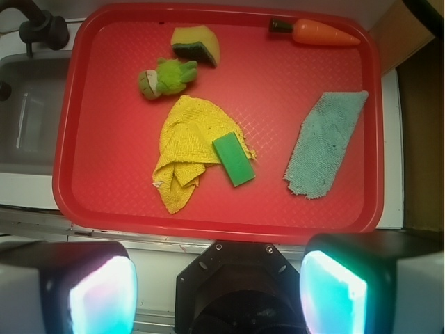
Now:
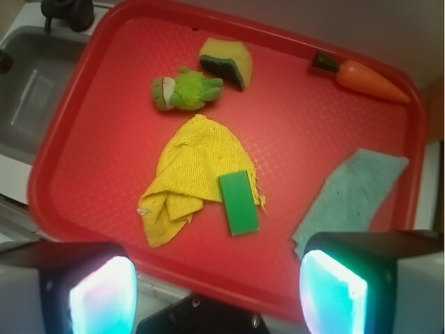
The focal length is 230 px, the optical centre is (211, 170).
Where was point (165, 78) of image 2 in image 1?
[148, 71]
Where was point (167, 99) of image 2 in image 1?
[154, 88]
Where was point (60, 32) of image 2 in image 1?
[41, 54]
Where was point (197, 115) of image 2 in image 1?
[181, 96]
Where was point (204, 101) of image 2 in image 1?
[185, 83]
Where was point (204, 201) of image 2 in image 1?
[205, 165]
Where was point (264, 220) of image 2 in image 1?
[258, 170]
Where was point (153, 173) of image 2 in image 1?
[157, 154]
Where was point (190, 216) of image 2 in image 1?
[196, 180]
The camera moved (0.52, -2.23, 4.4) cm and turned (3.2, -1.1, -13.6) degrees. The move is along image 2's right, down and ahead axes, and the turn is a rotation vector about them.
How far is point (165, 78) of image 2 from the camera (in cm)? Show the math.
Match in image 1: (148, 71)
Lens distortion: small
With the camera's turn undone = (148, 71) rotated by (-3.2, 1.1, 13.6) degrees = (177, 75)
Parallax in x = 177 − 165 = 12 px
Pixels from centre = 177 − 211 = -34 px
Depth = (focal length × move right − pixels from centre × move ahead) ÷ parallax = (230 × 0.52 − (-34) × 4.4) ÷ 12 = (119.6 − (-149.6)) ÷ 12 = 269.2 ÷ 12 = 22.4 cm
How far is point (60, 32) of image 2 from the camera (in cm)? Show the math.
Match in image 1: (41, 54)
Lens distortion: too large to triangulate
Depth by eye ≈ 29.6 cm
